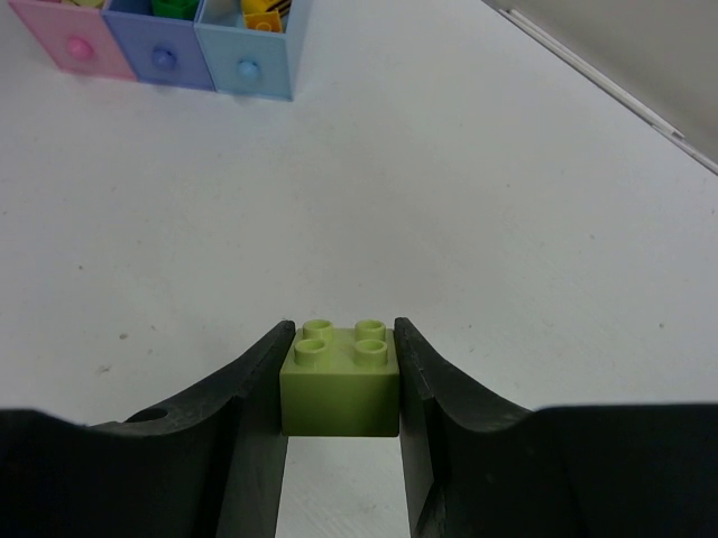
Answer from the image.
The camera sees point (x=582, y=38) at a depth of 46.6 centimetres.
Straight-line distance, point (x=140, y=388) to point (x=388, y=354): 27.2 centimetres.
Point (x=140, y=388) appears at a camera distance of 32.6 centimetres.
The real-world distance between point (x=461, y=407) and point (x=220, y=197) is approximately 34.6 centimetres.
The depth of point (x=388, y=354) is 12.4 centimetres.
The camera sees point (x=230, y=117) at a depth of 40.9 centimetres.
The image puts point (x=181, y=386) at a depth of 32.8 centimetres.
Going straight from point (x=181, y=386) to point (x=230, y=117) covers 24.3 centimetres.
